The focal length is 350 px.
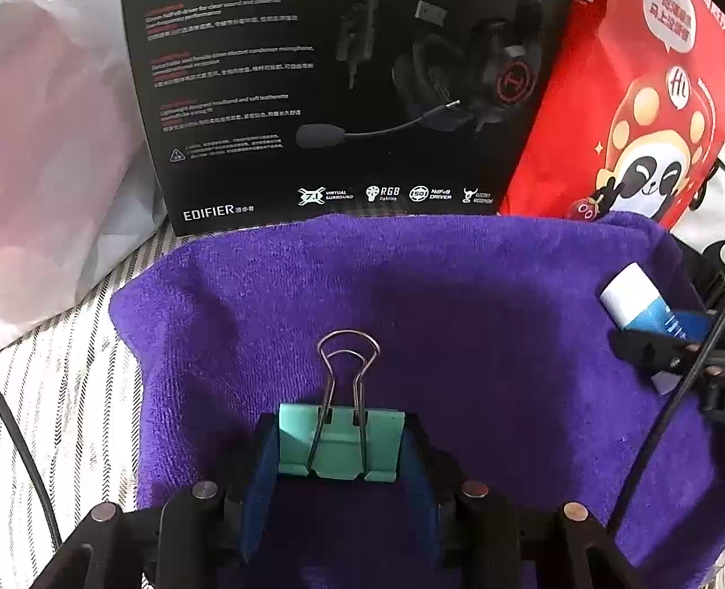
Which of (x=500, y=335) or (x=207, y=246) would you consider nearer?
(x=207, y=246)

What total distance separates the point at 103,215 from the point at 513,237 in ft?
0.689

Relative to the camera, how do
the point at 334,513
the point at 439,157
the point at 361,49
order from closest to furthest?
1. the point at 334,513
2. the point at 361,49
3. the point at 439,157

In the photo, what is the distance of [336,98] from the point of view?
144 mm

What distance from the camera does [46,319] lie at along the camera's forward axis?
0.132 metres

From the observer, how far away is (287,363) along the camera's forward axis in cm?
13.4

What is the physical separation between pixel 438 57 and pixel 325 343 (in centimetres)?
14.4

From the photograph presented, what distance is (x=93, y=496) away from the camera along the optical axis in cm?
9.3

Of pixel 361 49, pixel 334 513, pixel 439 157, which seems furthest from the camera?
pixel 439 157

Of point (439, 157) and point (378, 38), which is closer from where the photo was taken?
point (378, 38)

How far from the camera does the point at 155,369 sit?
9.8 centimetres

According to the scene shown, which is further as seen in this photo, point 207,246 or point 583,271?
point 583,271

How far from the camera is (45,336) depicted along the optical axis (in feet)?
0.433

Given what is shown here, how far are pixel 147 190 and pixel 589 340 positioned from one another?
26.0 cm

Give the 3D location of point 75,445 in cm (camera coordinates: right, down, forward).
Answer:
(-12.7, 6.4, 10.4)

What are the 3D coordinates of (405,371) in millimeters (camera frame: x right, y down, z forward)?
(18, 32, 142)

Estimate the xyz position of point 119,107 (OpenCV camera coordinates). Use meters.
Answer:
(-0.109, -0.092, 0.115)

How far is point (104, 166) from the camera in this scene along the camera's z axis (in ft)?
0.407

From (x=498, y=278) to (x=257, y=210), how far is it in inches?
5.30

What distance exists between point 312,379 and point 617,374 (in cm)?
16.7

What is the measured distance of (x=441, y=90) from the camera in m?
0.149

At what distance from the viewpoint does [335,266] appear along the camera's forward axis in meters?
0.146

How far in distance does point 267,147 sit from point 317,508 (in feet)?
0.521
